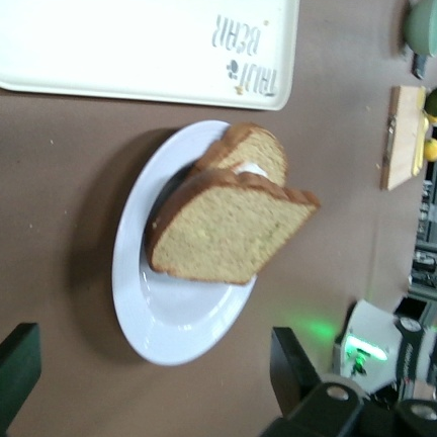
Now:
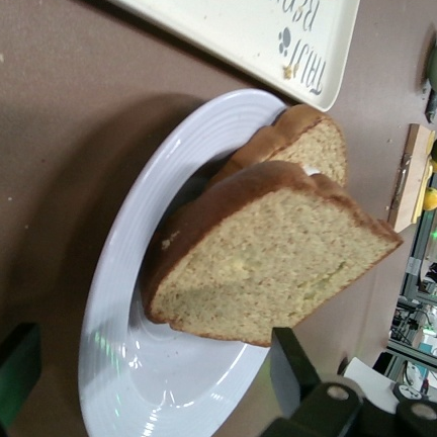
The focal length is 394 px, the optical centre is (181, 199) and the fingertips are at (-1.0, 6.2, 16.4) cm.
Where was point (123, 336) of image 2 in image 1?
[138, 285]
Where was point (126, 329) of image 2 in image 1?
[139, 280]
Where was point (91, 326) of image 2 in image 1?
[117, 278]
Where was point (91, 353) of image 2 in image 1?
[120, 296]
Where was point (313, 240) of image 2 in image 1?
[246, 212]
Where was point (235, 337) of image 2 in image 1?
[215, 279]
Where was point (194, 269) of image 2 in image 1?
[173, 238]
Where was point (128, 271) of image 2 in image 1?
[134, 244]
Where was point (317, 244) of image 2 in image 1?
[251, 214]
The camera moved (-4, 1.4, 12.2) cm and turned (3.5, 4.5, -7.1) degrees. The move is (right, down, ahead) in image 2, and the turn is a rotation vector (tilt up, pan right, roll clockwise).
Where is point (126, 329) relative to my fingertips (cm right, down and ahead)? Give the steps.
In image 1: (139, 280)
Lens distortion: small
Corrected for the turn = (139, 280) rotated by (-3.5, -4.5, 7.1) degrees = (95, 299)
Parallax in x = 95 − 126 = -31 px
Pixels from centre = 95 − 181 = -86 px
Depth = (focal length × move right − pixels from centre × move ahead) / parallax = (394 × (-4) − (-86) × 12.2) / (-31) = (-1576 − (-1049.2)) / (-31) = -526.8 / (-31) = 17.0 cm
Right of the camera = (x − centre x) × depth / focal length = (126 − 181) × 17.0 / 394 = -2.4 cm
Down from the camera = (y − centre y) × depth / focal length = (329 − 199) × 17.0 / 394 = 5.6 cm
Offset = (right, down, depth) − fingertips = (-2.4, 5.6, 17.0) − (-1.0, 6.2, 16.4) = (-1.4, -0.6, 0.6) cm
Between the fingers? maybe
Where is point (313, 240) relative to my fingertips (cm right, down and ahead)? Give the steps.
In image 1: (246, 212)
Lens distortion: small
Corrected for the turn = (246, 212) rotated by (-3.5, -4.5, 7.1) degrees = (211, 242)
Parallax in x = 211 − 313 = -102 px
Pixels from centre = 211 − 181 = 30 px
Depth = (focal length × move right − pixels from centre × move ahead) / parallax = (394 × (-4) − 30 × 12.2) / (-102) = (-1576 − 366) / (-102) = -1942 / (-102) = 19.0 cm
Right of the camera = (x − centre x) × depth / focal length = (313 − 181) × 19.0 / 394 = 6.4 cm
Down from the camera = (y − centre y) × depth / focal length = (240 − 199) × 19.0 / 394 = 2.0 cm
Offset = (right, down, depth) − fingertips = (6.4, 2.0, 19.0) − (-1.0, 6.2, 16.4) = (7.4, -4.2, 2.6) cm
Between the fingers? no
